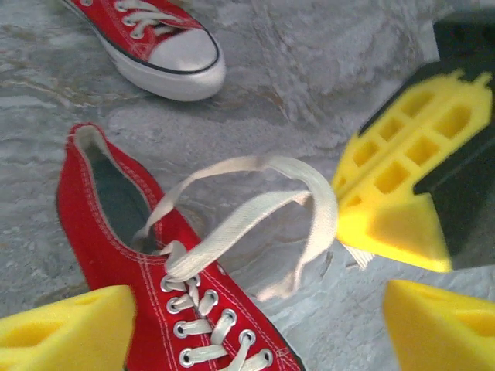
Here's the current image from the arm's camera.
Question: If the gripper moves 0.1 m in the direction it points, is it still short of the shoe @ [198, 322], or not?
Answer: no

Question: How deep is the marble relative to the fingertips, in the gripper's pointing direction? Reply in plain English.
Answer: Still 0.305 m.

Question: In the picture from the camera on the wrist, what's the up/down difference between the shoe @ [198, 322] and the gripper's direction line? Reply in plain English.
Answer: Should be 0.079 m down.

Question: how much do we shift the wrist sideways to center the fingers on the marble
Reply in plain English.
Answer: 0.067 m to the right, more or less.

Question: Is the shoe @ [198, 322] sitting left or right of the fingertips? Reply in plain English.
Answer: Left, as far as I can tell.

